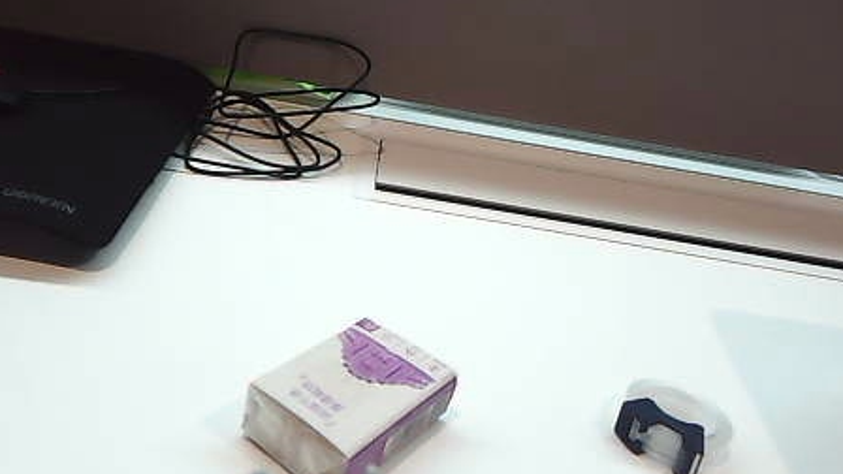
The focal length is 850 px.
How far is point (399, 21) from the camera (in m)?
0.667
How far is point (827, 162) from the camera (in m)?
0.696
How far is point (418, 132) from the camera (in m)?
0.699
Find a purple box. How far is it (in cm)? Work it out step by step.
Pixel: (350, 405)
Edge pixels: (282, 465), (406, 341)
Span in the image = sqrt((406 - 282)^2 + (465 - 341)^2) = 175 px
Actual span: about 7.6 cm
Depth = focal length * actual span / span in the image = 850 * 7.6 / 175 = 36.9 cm
